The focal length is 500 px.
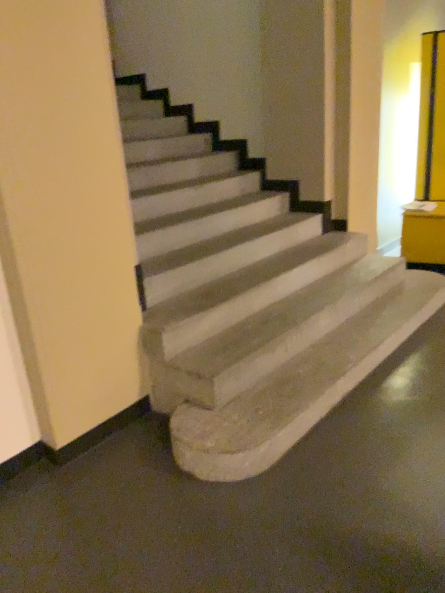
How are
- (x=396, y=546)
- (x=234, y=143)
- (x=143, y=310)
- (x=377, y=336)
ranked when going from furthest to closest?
(x=234, y=143), (x=377, y=336), (x=143, y=310), (x=396, y=546)

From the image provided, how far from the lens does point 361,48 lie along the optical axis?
3.90 meters

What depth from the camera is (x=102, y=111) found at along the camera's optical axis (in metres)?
2.12

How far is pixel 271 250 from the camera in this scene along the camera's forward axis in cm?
338

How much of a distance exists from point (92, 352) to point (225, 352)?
24.9 inches

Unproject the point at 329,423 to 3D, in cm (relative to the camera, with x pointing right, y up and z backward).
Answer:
(50, -63, -233)

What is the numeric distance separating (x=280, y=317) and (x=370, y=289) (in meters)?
0.90

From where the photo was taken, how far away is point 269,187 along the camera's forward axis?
3994 millimetres

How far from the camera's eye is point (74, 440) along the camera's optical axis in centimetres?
223

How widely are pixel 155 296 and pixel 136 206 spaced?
0.97m

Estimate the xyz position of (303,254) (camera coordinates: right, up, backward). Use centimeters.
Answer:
(58, 25, -354)

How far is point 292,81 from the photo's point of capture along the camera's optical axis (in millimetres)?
3637

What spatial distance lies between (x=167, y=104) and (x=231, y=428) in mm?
3493

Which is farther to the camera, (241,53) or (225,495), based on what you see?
(241,53)

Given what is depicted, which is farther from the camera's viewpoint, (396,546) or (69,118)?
(69,118)

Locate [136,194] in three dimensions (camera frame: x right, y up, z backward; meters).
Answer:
(-0.62, 0.69, -3.62)

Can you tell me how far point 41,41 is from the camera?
71.5 inches

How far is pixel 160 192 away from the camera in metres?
3.67

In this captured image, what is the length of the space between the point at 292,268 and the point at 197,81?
2.14 metres

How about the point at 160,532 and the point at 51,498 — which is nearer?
the point at 160,532

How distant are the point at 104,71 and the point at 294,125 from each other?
1961 mm

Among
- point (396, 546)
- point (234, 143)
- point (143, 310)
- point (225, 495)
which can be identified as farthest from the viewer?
point (234, 143)

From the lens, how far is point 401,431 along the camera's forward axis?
7.32 ft
